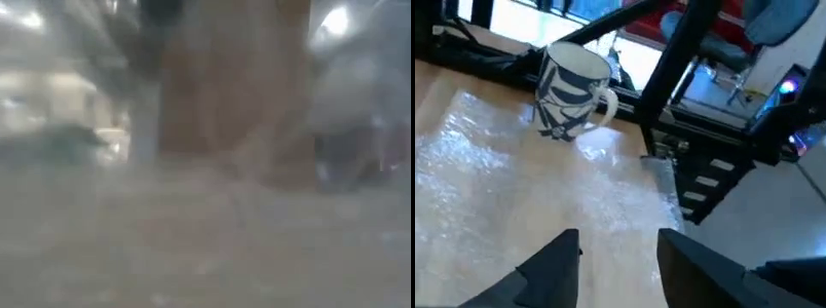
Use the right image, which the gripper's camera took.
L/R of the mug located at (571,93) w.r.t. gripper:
left
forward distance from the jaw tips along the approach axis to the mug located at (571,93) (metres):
0.291
